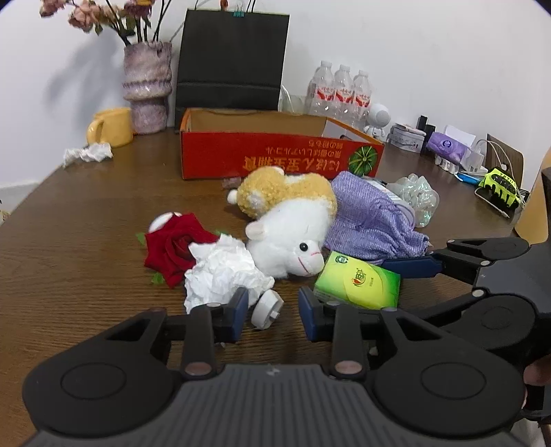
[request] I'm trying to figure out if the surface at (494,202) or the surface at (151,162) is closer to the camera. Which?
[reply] That would be the surface at (151,162).
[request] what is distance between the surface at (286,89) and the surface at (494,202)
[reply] About 665 mm apart.
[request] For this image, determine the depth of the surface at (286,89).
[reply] I'd estimate 675 mm.
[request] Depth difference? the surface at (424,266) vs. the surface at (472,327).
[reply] The surface at (424,266) sits 99 mm further back.
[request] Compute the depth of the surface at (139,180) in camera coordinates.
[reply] Approximately 339 mm.
